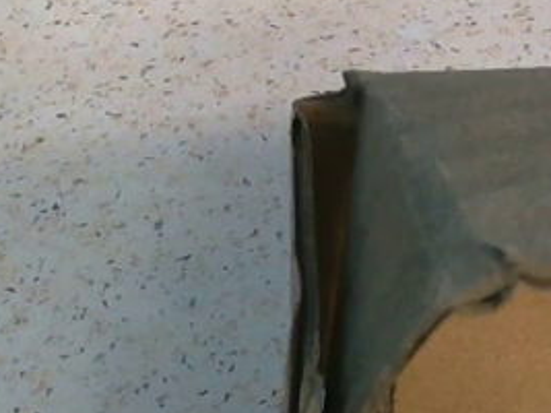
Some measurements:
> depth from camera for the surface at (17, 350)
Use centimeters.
25.0 centimeters
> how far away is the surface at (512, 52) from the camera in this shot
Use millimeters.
315 millimeters
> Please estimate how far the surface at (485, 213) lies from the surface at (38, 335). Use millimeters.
214 millimeters
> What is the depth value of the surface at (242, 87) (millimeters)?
310 millimeters
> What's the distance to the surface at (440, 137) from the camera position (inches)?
2.9 inches
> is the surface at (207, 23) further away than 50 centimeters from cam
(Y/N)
N
